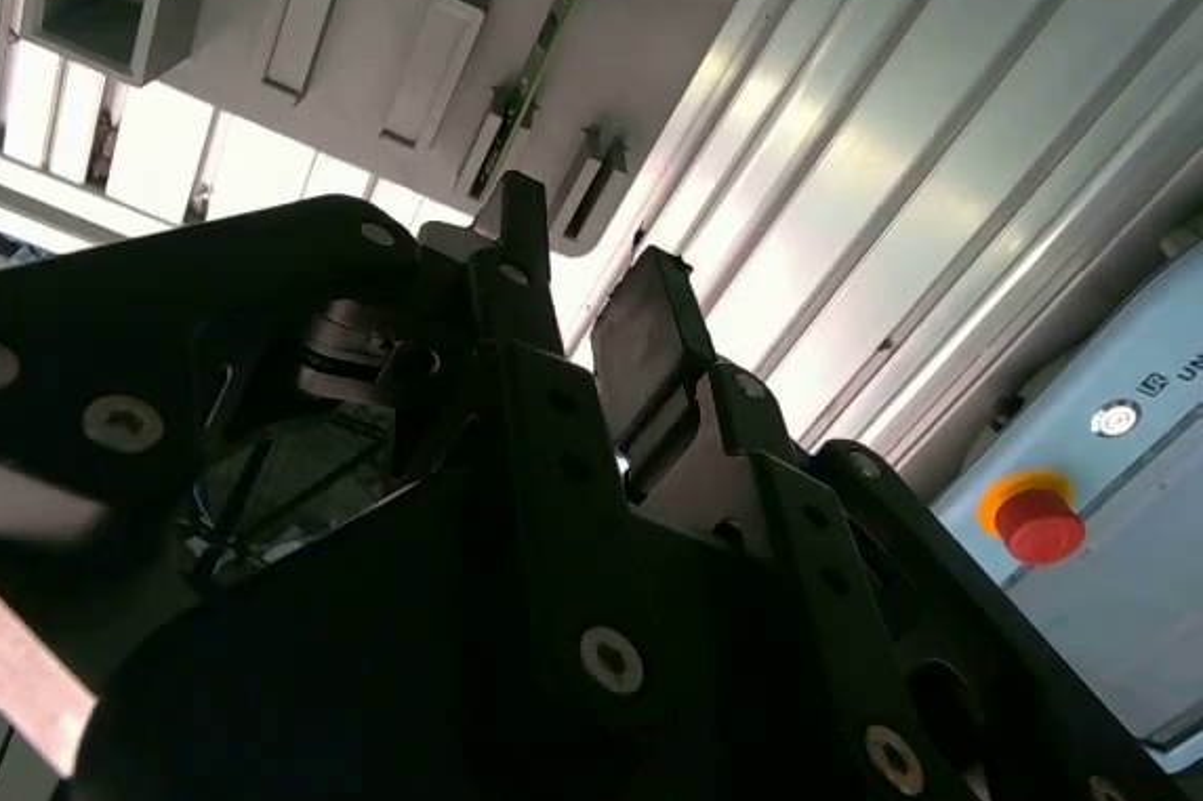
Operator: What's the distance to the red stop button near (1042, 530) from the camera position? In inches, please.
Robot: Estimated at 12.3 in.
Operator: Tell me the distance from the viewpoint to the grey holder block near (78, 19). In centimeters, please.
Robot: 26.2 cm or so.
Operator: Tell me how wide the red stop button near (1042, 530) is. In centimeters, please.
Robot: Somewhere near 2.7 cm.
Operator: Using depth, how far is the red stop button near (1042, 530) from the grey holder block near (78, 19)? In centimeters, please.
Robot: About 38.5 cm, straight-line.
